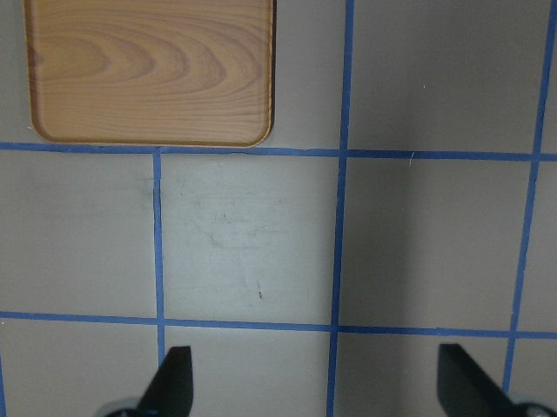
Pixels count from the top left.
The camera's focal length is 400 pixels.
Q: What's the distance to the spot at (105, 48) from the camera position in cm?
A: 50.2 centimetres
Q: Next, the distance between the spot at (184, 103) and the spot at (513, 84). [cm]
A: 40.7 centimetres
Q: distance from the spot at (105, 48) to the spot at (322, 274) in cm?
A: 40.1 centimetres
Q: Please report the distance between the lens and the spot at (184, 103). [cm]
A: 51.0 centimetres
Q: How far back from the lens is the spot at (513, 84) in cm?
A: 49.2 centimetres
